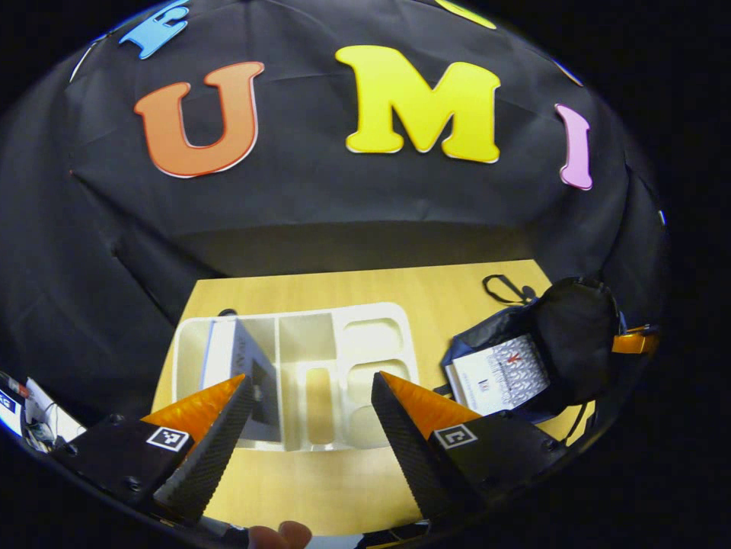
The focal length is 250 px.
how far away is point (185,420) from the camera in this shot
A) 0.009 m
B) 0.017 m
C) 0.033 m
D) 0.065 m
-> D
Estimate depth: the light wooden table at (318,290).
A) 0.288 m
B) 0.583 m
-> B
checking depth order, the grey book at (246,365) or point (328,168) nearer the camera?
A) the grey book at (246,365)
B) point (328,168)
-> A
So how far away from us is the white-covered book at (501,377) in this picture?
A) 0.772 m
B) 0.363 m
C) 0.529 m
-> B
